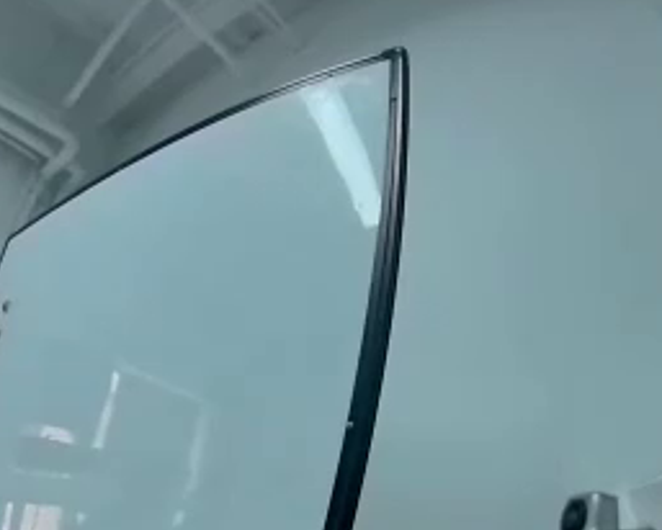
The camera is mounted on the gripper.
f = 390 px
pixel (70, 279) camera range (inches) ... 25.5
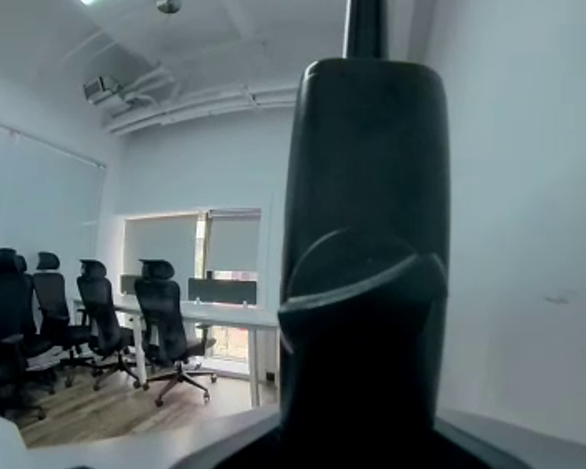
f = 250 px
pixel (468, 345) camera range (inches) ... 32.9
